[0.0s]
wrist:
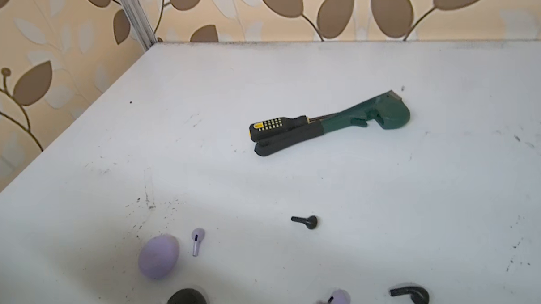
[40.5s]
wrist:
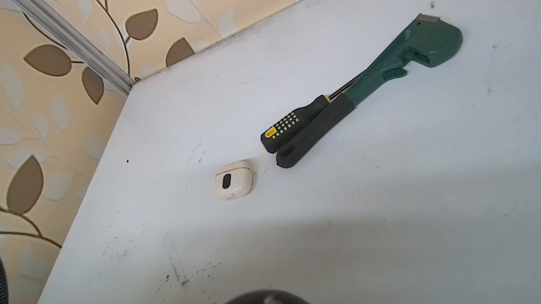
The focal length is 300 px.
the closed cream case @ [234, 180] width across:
2.1 in.
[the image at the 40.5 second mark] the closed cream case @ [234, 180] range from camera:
14.5 in.
